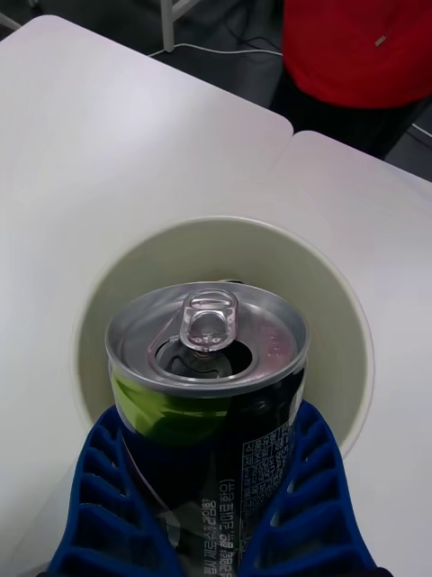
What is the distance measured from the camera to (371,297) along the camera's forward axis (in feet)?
1.68

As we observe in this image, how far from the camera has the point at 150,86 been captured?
0.68 meters

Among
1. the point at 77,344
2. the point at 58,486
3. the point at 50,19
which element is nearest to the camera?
the point at 77,344

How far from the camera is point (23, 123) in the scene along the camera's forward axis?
24.28 inches

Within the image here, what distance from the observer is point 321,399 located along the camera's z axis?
290mm

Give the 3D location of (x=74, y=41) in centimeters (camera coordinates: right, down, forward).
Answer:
(-28.9, -51.0, 72.0)

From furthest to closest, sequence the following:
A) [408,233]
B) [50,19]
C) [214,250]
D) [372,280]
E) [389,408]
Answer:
1. [50,19]
2. [408,233]
3. [372,280]
4. [389,408]
5. [214,250]

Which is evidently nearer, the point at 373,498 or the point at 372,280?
the point at 373,498

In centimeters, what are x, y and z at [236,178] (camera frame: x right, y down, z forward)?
(3.6, -18.7, 59.1)

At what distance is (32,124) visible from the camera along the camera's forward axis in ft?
2.02

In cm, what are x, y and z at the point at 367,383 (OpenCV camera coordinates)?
(10.2, 6.2, 23.6)

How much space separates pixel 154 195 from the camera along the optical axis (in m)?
0.57

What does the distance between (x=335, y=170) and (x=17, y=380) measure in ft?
1.90

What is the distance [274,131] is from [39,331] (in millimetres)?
514

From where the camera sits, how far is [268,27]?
6.966ft

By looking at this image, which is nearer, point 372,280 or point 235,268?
point 235,268

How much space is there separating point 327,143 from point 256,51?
1780 mm

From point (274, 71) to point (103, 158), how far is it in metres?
1.76

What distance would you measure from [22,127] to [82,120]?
103mm

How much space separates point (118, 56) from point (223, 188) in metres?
0.39

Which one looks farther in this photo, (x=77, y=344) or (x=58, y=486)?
(x=58, y=486)

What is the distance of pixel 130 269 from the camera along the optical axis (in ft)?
0.93

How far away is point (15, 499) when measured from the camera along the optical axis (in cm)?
38.7
